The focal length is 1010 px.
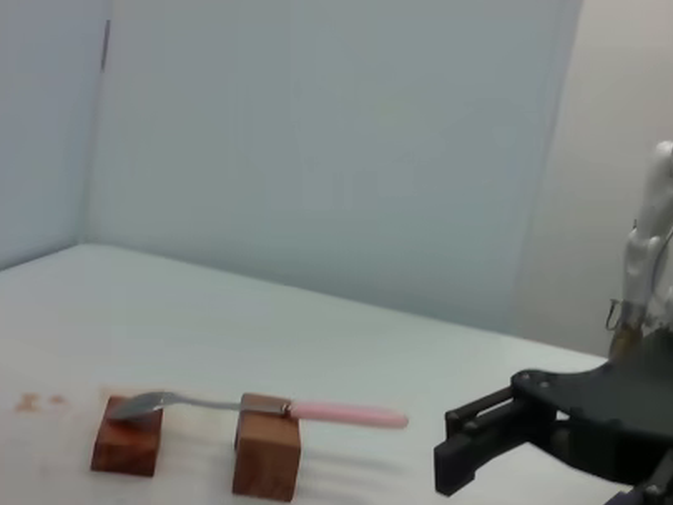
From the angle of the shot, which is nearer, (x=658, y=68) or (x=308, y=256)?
(x=308, y=256)

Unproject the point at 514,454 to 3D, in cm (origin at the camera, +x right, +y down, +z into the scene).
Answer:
(10.4, 11.9, 60.7)

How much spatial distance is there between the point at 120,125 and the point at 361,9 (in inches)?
9.49

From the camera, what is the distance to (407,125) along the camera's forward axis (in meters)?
0.89

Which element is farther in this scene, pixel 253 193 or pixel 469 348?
pixel 253 193

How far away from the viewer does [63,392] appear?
573mm

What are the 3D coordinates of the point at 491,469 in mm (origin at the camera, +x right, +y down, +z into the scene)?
(86, 122, 578)

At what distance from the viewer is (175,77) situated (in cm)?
90.3

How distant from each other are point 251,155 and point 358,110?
103 millimetres

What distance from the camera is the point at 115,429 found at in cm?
49.7

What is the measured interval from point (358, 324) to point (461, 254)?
13.7 centimetres

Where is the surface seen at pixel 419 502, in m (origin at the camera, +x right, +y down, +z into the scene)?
(0.042, 0.127, 0.519)

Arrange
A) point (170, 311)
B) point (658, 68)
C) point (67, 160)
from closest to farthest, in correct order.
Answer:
point (170, 311)
point (67, 160)
point (658, 68)

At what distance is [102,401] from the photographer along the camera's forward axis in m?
0.57

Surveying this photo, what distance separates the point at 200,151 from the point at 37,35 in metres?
0.19

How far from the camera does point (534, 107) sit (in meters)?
0.87

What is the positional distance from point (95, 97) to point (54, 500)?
1.743 ft

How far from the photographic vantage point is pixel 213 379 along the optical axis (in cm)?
63.9

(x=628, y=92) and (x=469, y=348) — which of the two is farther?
(x=628, y=92)

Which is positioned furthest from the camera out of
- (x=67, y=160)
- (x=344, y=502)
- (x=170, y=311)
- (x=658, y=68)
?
(x=658, y=68)

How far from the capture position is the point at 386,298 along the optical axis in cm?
91.8

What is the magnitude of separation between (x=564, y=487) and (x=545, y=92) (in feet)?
1.32

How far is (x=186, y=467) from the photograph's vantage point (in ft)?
1.66
